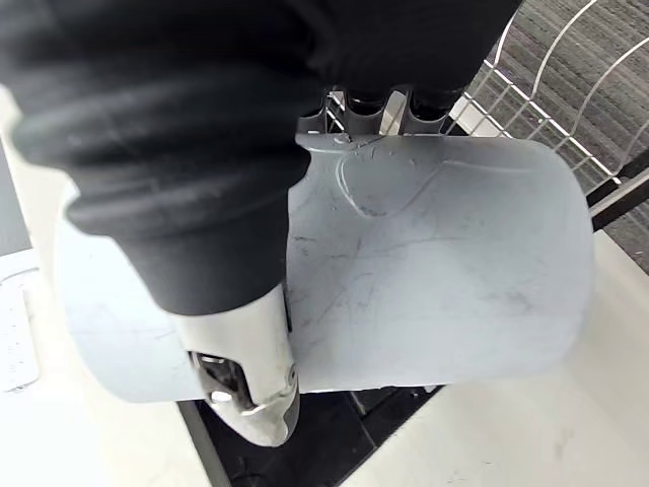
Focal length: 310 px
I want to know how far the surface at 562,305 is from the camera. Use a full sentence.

The surface at 562,305 lies at roughly 8.6 centimeters from the camera.

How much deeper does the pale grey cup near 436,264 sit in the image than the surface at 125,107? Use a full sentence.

Behind the surface at 125,107, at a greater camera distance, sits the pale grey cup near 436,264, by 4.1 centimeters.

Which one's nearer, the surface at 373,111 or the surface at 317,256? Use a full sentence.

From the camera's viewpoint, the closer of the surface at 373,111 and the surface at 317,256 is the surface at 317,256.

